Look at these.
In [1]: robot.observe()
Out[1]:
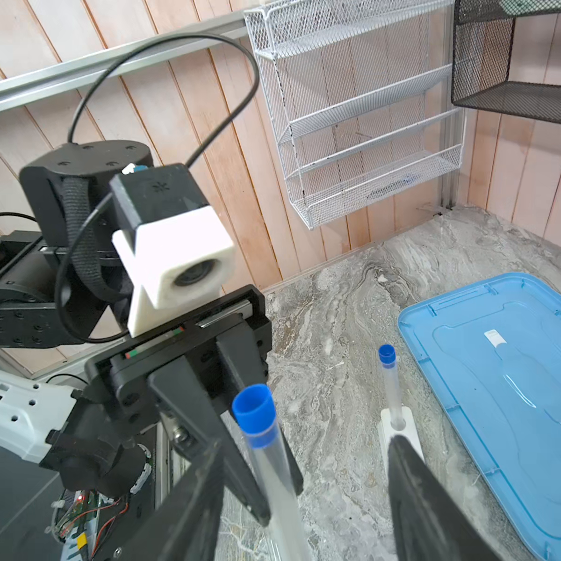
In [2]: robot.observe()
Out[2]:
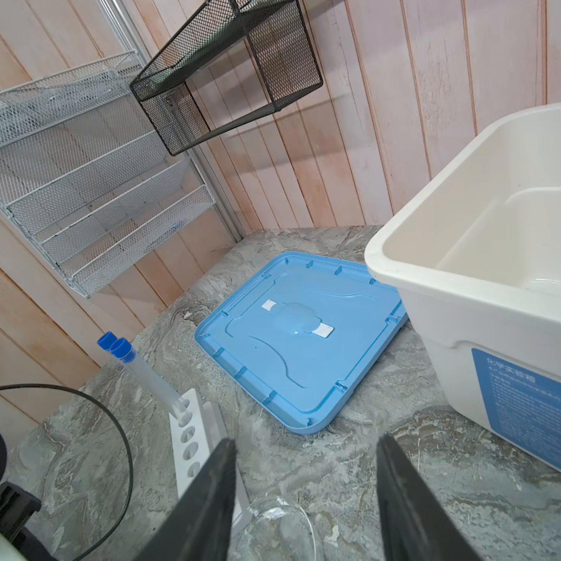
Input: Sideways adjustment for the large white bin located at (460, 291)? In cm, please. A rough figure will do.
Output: Right 8 centimeters.
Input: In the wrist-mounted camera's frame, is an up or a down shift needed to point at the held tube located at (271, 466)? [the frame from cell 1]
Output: Down.
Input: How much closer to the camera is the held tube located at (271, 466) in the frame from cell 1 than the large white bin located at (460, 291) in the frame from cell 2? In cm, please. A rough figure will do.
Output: 3 centimeters.
